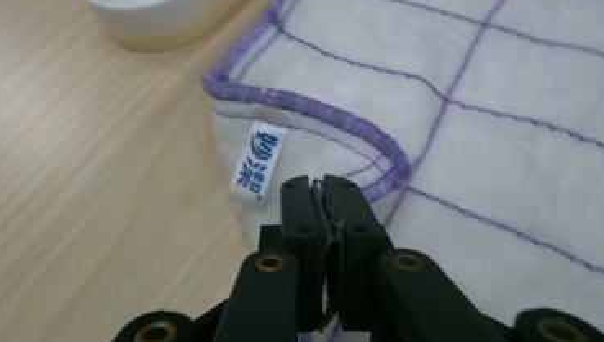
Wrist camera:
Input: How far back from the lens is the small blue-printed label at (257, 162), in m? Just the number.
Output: 0.113
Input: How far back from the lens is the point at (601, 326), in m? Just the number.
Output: 0.103
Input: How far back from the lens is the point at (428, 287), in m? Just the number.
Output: 0.061
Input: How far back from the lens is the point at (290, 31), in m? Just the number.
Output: 0.164
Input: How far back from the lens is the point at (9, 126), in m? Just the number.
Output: 0.154
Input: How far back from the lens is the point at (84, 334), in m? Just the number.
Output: 0.112
